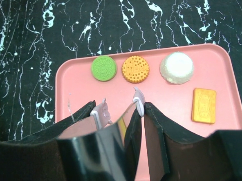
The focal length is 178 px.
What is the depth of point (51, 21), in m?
0.361
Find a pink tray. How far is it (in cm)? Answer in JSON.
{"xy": [220, 107], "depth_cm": 29.3}
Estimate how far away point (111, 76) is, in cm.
31.0
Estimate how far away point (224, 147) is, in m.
0.033
